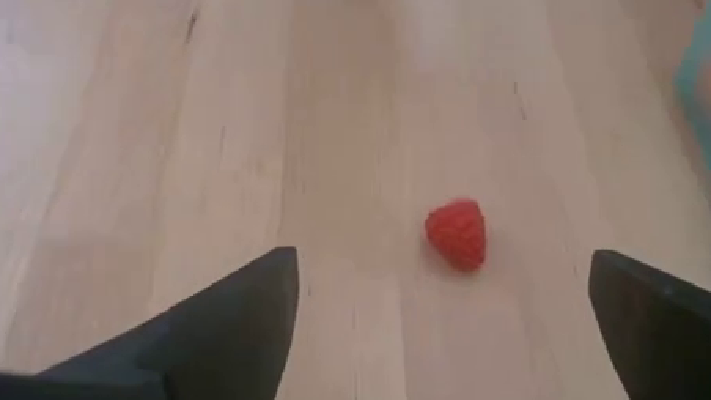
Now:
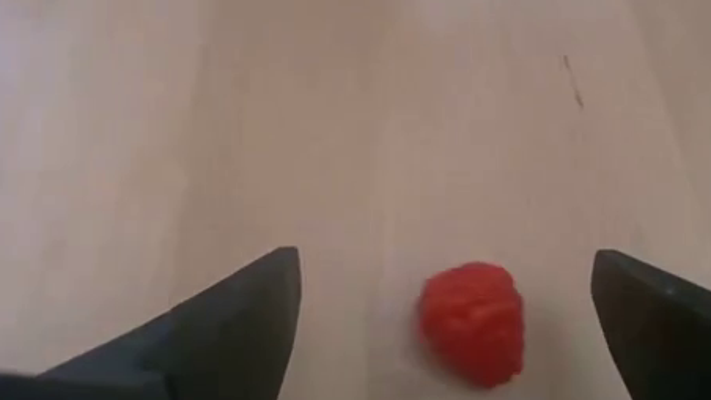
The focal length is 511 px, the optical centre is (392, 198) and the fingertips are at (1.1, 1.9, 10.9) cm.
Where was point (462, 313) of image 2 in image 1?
[451, 222]
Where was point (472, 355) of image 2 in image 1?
[457, 246]
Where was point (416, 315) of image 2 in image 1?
[424, 231]
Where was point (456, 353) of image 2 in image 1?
[449, 246]
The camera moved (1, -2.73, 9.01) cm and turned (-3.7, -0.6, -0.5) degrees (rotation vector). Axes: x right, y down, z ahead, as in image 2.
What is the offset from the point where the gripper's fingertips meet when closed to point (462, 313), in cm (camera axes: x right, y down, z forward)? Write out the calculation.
Same point in image 1: (451, 222)
Lens distortion: small
Corrected for the turn = (451, 222) rotated by (3.7, 0.6, 0.5) degrees = (456, 190)
Parallax in y = 190 − 313 = -123 px
Pixels from centre = 190 − 198 = -8 px
Depth = (focal length × move down − pixels from centre × move ahead) / parallax = (511 × (-2.73) − (-8) × 9.01) / (-123) = (-1395.03 − (-72.08)) / (-123) = -1322.95 / (-123) = 10.8 cm
Right of the camera = (x − centre x) × depth / focal length = (462 − 392) × 10.8 / 511 = 1.5 cm
Down from the camera = (y − centre y) × depth / focal length = (313 − 198) × 10.8 / 511 = 2.4 cm
From the fingertips = (right, down, depth) − fingertips = (1.5, 2.4, 10.8) − (1.1, 1.9, 10.9) = (0.4, 0.5, -0.1) cm
Is that point where the fingertips would close? yes
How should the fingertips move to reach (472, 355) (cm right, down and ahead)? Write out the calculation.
Same point in image 1: (457, 246)
Lens distortion: small
Corrected for the turn = (457, 246) rotated by (3.7, 0.6, 0.5) degrees = (462, 213)
Parallax in y = 213 − 355 = -142 px
Pixels from centre = 213 − 198 = 15 px
Depth = (focal length × move down − pixels from centre × move ahead) / parallax = (511 × (-2.73) − 15 × 9.01) / (-142) = (-1395.03 − 135.15) / (-142) = -1530.18 / (-142) = 10.8 cm
Right of the camera = (x − centre x) × depth / focal length = (472 − 392) × 10.8 / 511 = 1.7 cm
Down from the camera = (y − centre y) × depth / focal length = (355 − 198) × 10.8 / 511 = 3.3 cm
From the fingertips = (right, down, depth) − fingertips = (1.7, 3.3, 10.8) − (1.1, 1.9, 10.9) = (0.6, 1.4, -0.1) cm
Is that point where the fingertips would close? maybe
